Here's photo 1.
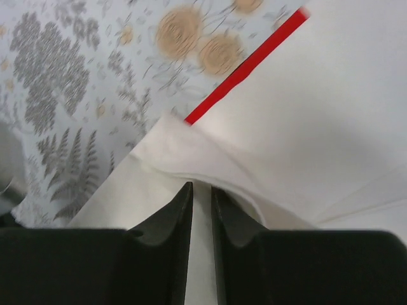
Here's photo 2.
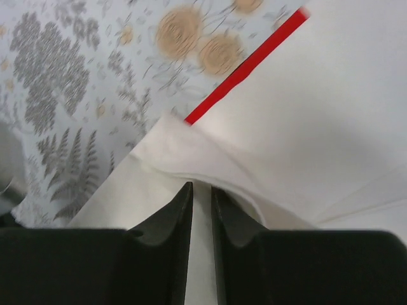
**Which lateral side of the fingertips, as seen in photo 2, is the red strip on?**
Right

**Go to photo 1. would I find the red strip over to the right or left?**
Right

